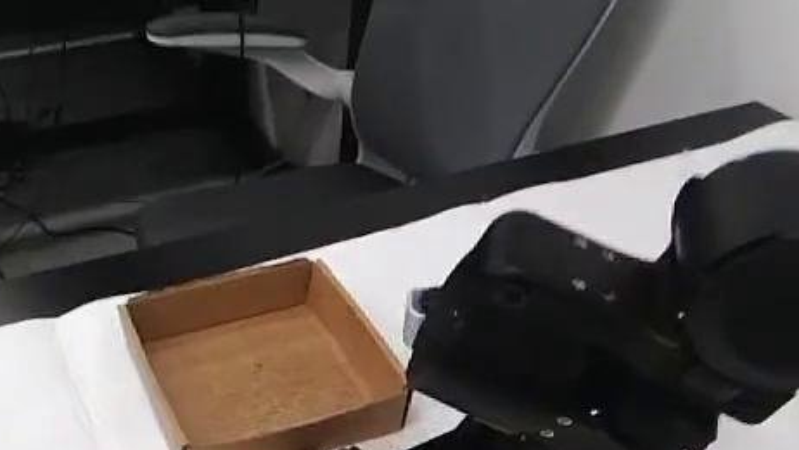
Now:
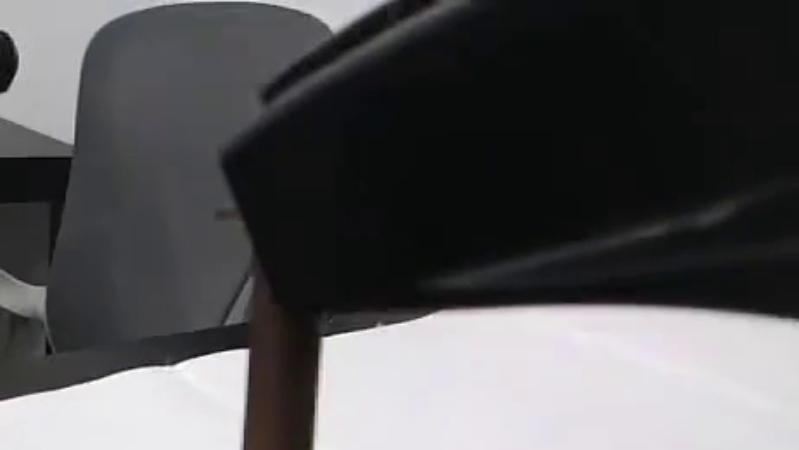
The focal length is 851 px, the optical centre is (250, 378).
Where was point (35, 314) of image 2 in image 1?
[339, 98]
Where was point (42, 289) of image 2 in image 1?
[348, 75]
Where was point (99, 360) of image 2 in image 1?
[428, 195]
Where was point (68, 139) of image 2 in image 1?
out of view
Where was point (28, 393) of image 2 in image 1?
[377, 229]
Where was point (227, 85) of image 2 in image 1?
out of view
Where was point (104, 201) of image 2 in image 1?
out of view
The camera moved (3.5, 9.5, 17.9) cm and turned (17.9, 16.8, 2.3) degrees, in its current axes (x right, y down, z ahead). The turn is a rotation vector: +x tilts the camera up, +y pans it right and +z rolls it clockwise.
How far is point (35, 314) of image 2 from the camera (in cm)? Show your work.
Match in image 1: (339, 98)
Lens distortion: small
Corrected for the turn = (339, 98) rotated by (-17.9, -16.8, -2.3) degrees = (81, 375)
Shift in y = 375 - 314 = 61 px
Pixels from centre = 375 - 378 = -3 px
Depth = (focal length * move down - pixels from centre * move ahead) / shift = (851 * 9.5 - (-3) * 17.9) / 61 = (8084.5 - (-53.7)) / 61 = 8138.2 / 61 = 133.4 cm
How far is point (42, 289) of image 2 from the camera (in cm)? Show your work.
Match in image 1: (348, 75)
Lens distortion: small
Corrected for the turn = (348, 75) rotated by (-17.9, -16.8, -2.3) degrees = (90, 354)
Shift in y = 354 - 289 = 65 px
Pixels from centre = 354 - 378 = -24 px
Depth = (focal length * move down - pixels from centre * move ahead) / shift = (851 * 9.5 - (-24) * 17.9) / 65 = (8084.5 - (-429.6)) / 65 = 8514.1 / 65 = 131.0 cm
